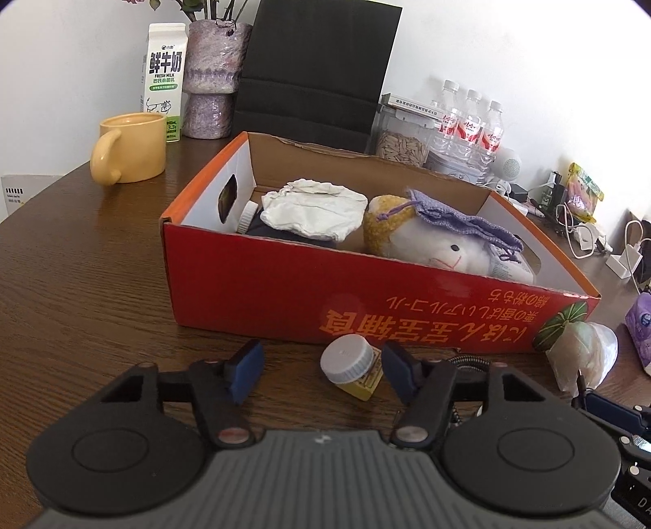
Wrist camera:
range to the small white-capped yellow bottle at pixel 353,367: 0.148 meters
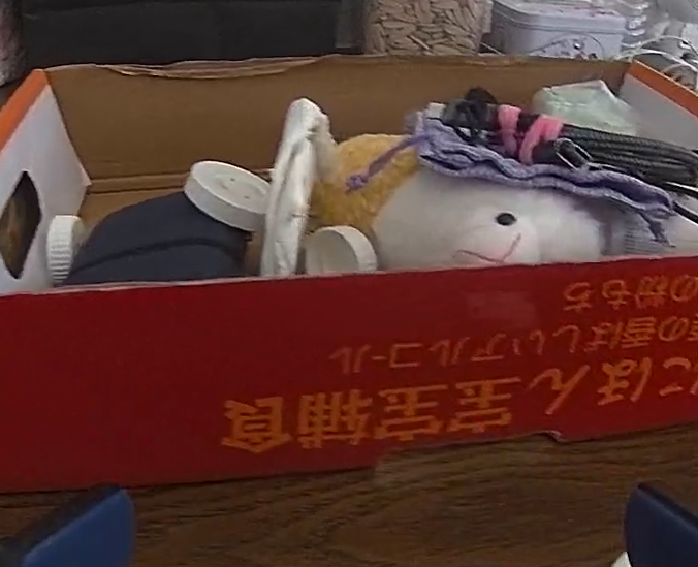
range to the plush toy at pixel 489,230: 0.241 meters
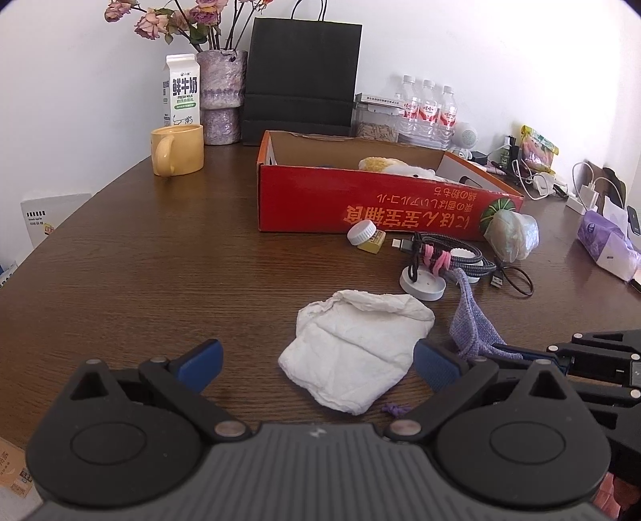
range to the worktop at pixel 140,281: 0.218 meters
